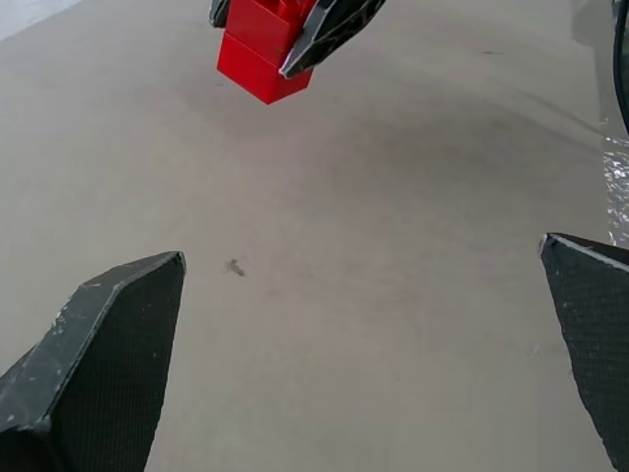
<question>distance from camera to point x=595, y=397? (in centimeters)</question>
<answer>8.3 cm</answer>
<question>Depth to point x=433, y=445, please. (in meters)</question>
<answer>0.161 m</answer>
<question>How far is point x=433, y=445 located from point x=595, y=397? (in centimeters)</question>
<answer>8.8 cm</answer>
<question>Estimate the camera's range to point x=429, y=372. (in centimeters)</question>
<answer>18.0 cm</answer>
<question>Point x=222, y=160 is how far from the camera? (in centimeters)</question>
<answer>23.4 cm</answer>
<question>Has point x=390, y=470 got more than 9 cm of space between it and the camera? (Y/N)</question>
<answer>Y</answer>
